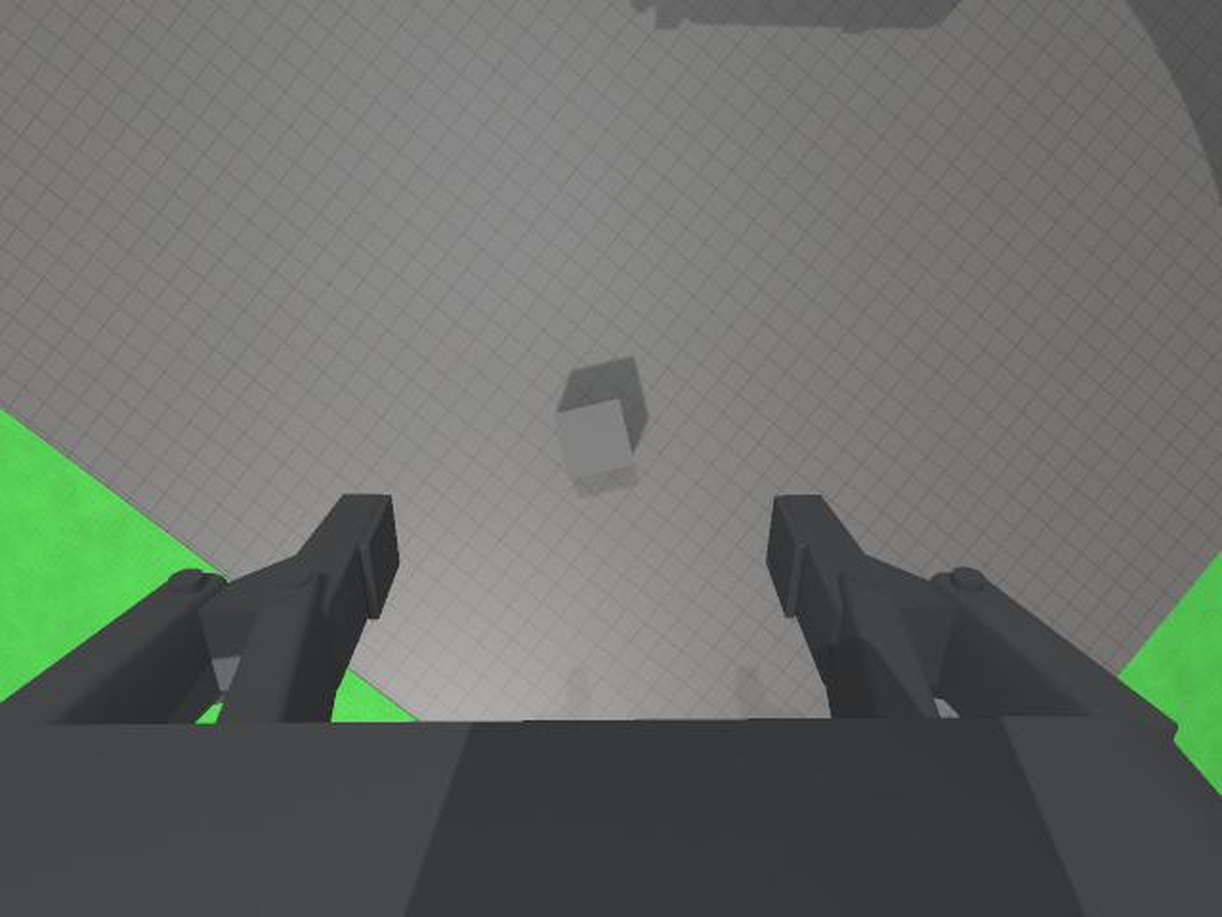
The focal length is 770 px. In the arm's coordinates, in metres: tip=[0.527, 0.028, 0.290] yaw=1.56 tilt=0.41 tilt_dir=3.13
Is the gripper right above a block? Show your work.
Block: pixel (592, 438)
Where the gripper would land: (584, 456)
Gap right in the image ~ 0.004 m
Gap up in the image ~ 0.009 m
Image right, in the arm's axes = (cos(yaw), sin(yaw)) = (cos(1.56), sin(1.56)) = (0.011, 1.000)
Image up, in the arm's axes = (-sin(yaw), cos(yaw)) = (-1.000, 0.011)
Move = gap right * image right + gap up * image up = 0.004 * (0.011, 1.000) + 0.009 * (-1.000, 0.011) = (-0.009, 0.004) m
Goal = tip + move = (0.527, 0.028) + (-0.009, 0.004) = (0.518, 0.032) m
Length of the move = sqrt((-0.009)**2 + 0.004**2) = 0.010 m
Lined up (within 0.02 m)? 0.010 < 0.02, so yes
